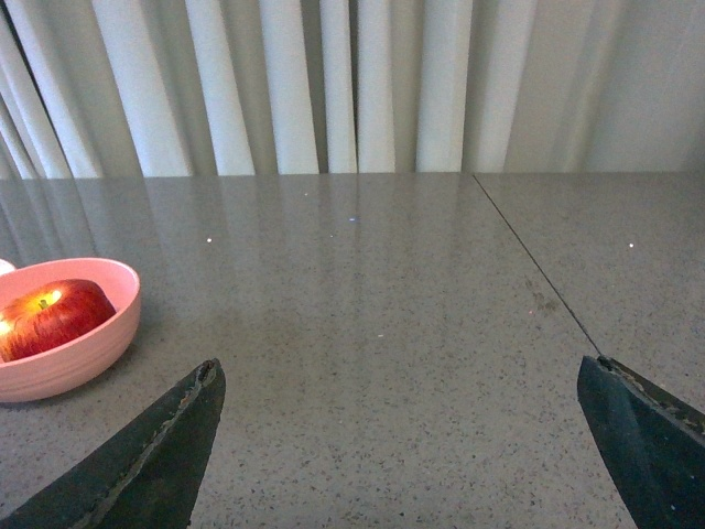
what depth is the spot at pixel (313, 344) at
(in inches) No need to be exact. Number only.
14
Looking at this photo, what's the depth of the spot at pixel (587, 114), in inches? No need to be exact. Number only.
28
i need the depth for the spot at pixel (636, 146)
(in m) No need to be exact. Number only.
0.72
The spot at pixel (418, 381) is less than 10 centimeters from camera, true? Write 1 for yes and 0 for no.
0
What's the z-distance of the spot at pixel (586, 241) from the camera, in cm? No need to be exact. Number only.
50
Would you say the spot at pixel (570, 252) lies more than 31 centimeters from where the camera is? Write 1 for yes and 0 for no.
1
